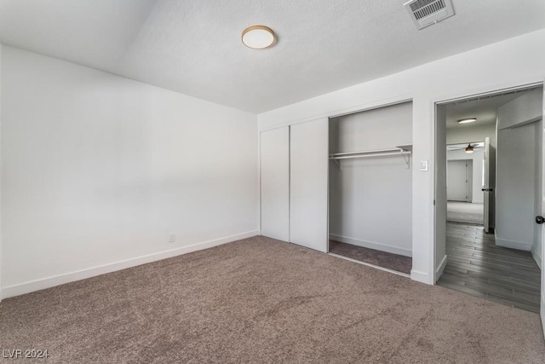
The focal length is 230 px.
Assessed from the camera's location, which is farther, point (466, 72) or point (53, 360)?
point (466, 72)

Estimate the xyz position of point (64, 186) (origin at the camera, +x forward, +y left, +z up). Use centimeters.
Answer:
(260, 236, -5)

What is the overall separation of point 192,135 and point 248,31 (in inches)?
83.2

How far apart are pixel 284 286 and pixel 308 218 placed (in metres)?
1.55

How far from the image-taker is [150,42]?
2.24m

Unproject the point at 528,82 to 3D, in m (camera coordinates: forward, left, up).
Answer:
(2.04, -2.28, 0.89)

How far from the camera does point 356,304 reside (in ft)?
7.17

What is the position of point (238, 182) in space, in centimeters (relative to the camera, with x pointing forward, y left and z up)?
(439, 66, -2)

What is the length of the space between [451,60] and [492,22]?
21.2 inches

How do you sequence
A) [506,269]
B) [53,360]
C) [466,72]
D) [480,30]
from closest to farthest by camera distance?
[53,360] → [480,30] → [466,72] → [506,269]

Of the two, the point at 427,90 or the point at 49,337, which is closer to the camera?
the point at 49,337

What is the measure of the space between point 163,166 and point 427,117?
11.5 ft

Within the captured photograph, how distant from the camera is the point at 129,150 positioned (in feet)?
10.1

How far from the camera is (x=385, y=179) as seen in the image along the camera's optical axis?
383 centimetres

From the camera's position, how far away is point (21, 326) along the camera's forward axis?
1.88 metres

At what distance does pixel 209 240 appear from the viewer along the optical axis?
3936 millimetres

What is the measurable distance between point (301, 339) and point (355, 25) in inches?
102

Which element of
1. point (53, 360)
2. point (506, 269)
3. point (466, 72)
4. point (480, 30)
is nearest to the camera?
point (53, 360)

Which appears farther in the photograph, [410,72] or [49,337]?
[410,72]

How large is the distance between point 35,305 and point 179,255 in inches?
62.6

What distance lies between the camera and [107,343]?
5.52 ft

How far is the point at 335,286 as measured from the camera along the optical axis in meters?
2.55

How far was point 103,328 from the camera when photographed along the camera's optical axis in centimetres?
185
